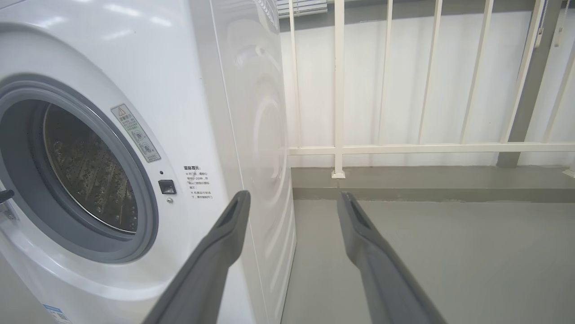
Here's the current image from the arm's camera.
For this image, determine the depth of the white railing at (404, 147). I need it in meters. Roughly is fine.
1.13 m or so.
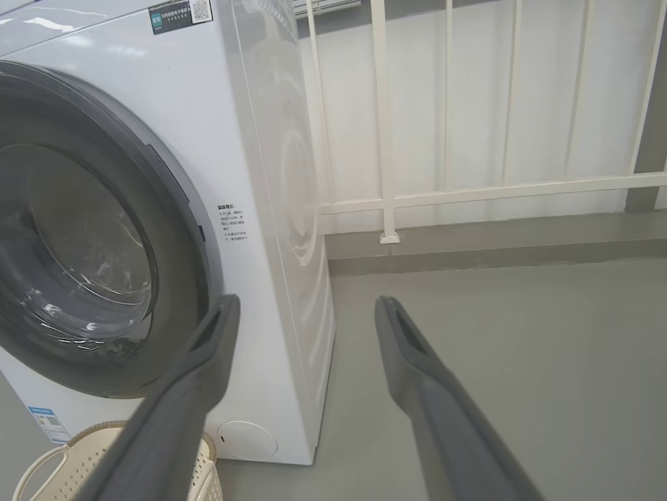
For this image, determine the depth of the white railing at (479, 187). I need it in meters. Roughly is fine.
1.36 m or so.
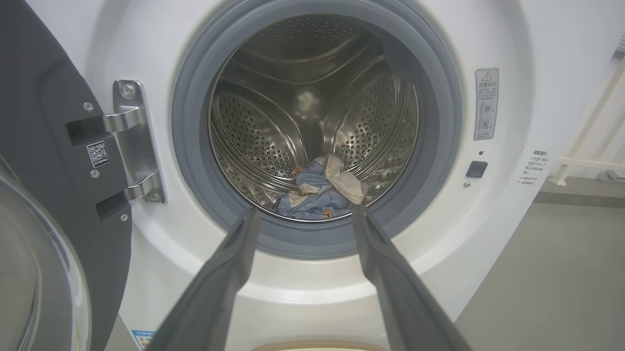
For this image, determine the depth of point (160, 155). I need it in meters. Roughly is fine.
0.26 m or so.
